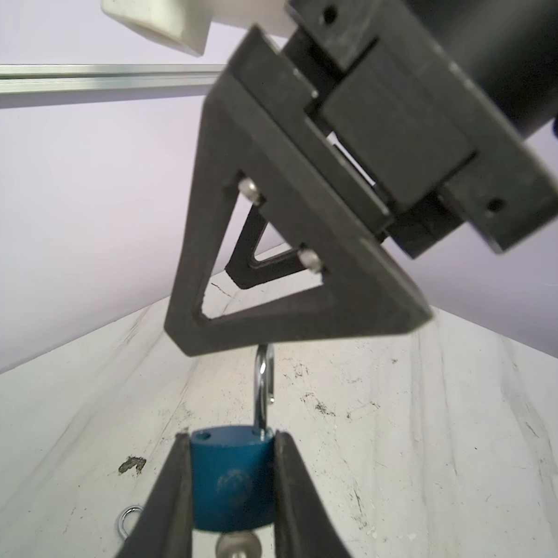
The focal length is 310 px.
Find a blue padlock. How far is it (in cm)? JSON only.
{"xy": [232, 452], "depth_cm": 8.7}
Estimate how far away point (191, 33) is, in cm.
11.1
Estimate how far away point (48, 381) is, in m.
0.491
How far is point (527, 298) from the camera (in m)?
0.556
